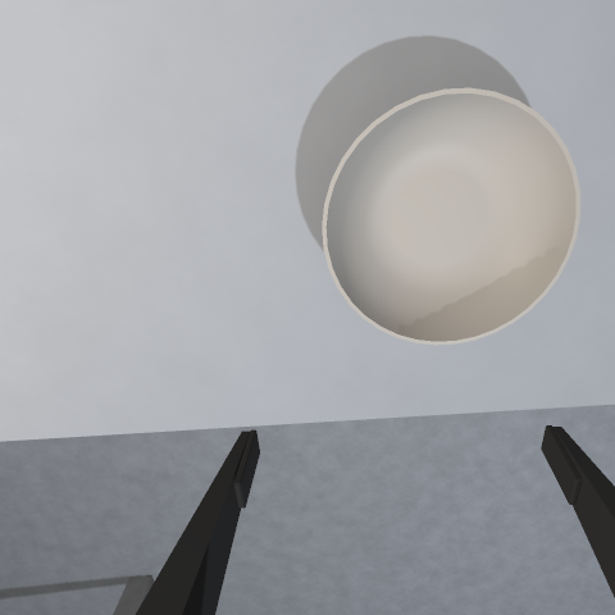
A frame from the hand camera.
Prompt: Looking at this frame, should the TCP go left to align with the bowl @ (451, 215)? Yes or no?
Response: No.

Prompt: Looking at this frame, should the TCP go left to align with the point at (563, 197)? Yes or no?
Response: No.

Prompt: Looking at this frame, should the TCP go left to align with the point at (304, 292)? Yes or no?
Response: Yes.

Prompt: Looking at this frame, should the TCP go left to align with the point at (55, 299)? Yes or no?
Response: Yes.

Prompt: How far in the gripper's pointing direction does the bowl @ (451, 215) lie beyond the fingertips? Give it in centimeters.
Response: 23.4 centimeters.

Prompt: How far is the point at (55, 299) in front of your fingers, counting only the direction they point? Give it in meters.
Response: 0.222 meters.

